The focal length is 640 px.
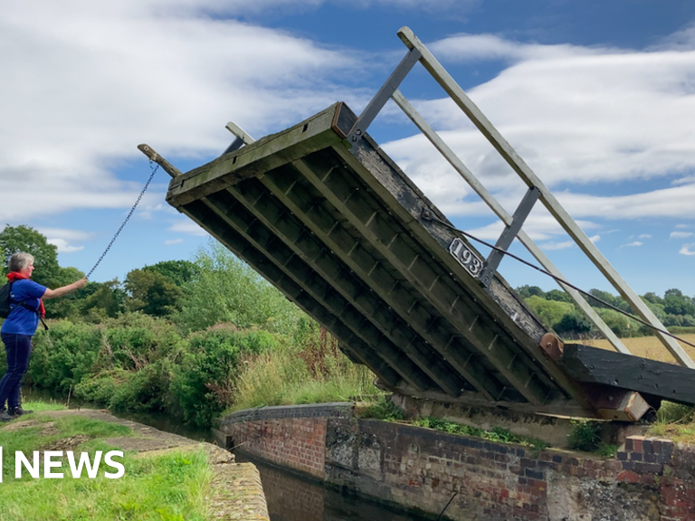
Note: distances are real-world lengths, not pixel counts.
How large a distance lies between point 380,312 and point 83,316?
38.2 m

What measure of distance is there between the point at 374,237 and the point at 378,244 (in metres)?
0.08

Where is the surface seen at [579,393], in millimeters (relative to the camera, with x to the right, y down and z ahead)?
(2271, 1300, 6365)

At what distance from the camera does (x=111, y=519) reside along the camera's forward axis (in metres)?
4.03

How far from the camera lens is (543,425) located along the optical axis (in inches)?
277

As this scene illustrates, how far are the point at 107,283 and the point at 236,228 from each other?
123ft

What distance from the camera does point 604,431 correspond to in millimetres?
6527

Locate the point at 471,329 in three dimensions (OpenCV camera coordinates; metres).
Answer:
(1.17, 0.66, 6.11)

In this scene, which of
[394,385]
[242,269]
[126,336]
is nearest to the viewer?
[394,385]

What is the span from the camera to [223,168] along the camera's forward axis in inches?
219

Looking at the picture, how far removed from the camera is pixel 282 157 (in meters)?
4.97

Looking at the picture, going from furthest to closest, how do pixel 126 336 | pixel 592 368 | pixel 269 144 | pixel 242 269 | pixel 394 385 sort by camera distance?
1. pixel 242 269
2. pixel 126 336
3. pixel 394 385
4. pixel 592 368
5. pixel 269 144

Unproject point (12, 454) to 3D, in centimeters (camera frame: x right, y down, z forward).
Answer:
(-325, 188, 604)

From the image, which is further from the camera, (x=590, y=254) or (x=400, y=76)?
(x=590, y=254)

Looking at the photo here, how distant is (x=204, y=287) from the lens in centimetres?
2383

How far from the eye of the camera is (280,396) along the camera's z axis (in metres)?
11.3

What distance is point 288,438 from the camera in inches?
398

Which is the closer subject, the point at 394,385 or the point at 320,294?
the point at 320,294

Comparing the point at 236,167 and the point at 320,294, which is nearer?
the point at 236,167

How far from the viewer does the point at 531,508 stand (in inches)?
263

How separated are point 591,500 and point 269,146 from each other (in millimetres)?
4559

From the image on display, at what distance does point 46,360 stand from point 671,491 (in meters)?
21.1

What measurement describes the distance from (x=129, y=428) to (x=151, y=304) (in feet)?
113
